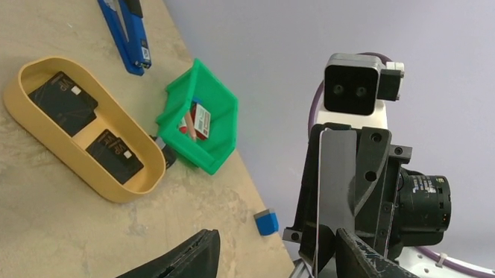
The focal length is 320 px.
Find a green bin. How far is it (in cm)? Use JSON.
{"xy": [185, 91], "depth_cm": 52.9}
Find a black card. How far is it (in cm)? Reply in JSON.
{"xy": [62, 100], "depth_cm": 38.7}
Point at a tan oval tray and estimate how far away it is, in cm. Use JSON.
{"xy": [36, 72], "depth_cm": 36.1}
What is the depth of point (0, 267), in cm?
28.8
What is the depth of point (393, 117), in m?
0.664
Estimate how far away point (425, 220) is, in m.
0.297
